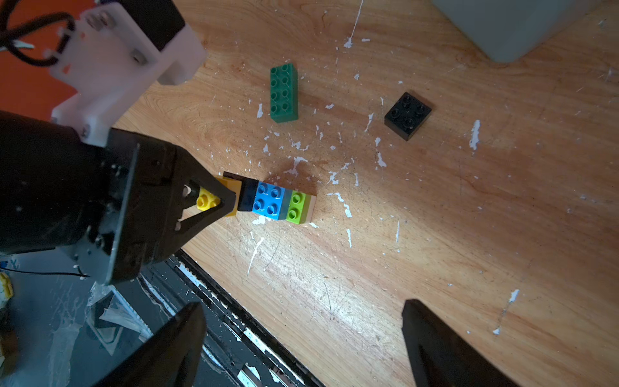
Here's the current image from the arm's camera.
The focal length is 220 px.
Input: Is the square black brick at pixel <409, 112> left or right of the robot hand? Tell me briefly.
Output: Right, no doubt.
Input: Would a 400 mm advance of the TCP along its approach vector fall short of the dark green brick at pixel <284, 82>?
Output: No
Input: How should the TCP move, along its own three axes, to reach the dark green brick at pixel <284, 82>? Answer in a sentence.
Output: Go 25 mm to the left, 77 mm up and 236 mm forward.
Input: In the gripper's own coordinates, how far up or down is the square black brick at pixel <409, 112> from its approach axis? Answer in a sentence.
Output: The gripper should go 54 mm up.
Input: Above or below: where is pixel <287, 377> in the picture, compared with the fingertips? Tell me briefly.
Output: In the picture, pixel <287, 377> is below the fingertips.
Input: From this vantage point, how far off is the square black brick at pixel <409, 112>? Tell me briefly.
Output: Looks like 220 mm.
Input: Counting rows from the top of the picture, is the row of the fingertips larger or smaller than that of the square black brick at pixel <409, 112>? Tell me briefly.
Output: The row number is larger for the fingertips.
